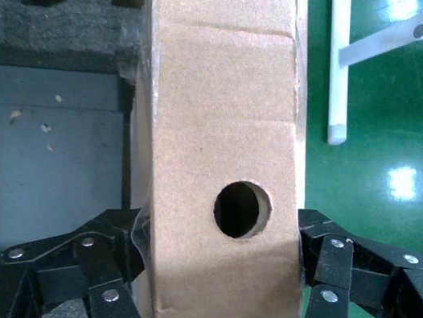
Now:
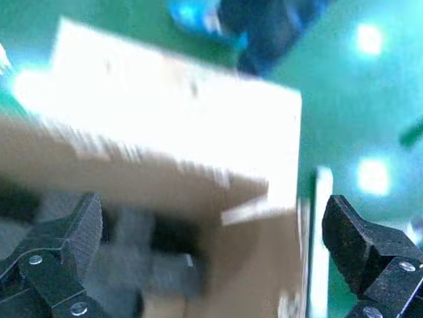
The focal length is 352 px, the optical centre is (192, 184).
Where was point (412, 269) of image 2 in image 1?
on the gripper
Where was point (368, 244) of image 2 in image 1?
on the gripper
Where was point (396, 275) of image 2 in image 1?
on the gripper
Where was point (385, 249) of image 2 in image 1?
on the gripper
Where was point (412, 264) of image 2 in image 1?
on the gripper
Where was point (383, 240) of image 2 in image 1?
on the gripper
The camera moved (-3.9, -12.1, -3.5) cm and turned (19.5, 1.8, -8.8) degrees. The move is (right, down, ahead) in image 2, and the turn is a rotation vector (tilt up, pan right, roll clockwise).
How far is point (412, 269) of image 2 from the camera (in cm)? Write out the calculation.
Same point in image 1: it moves with the camera, so can't triangulate
Depth by eye ≈ 10.1 cm
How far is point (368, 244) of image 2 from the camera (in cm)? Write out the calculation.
Same point in image 1: it moves with the camera, so can't triangulate
Depth by eye ≈ 11.5 cm
